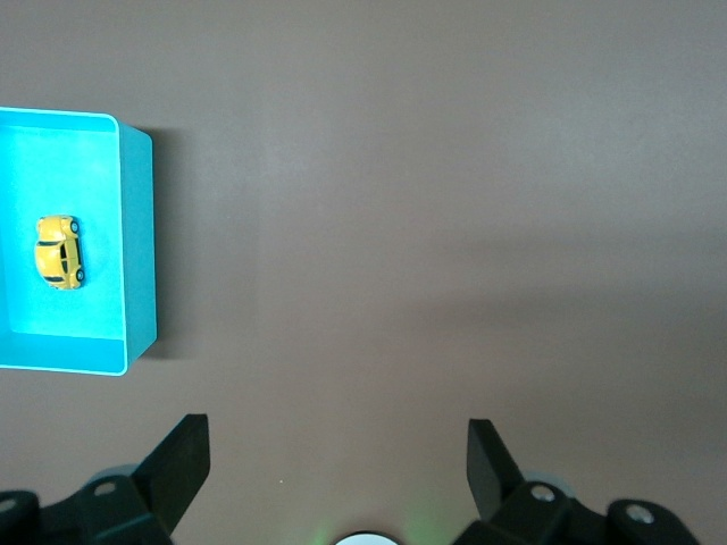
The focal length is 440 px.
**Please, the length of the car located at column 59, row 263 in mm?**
101 millimeters.

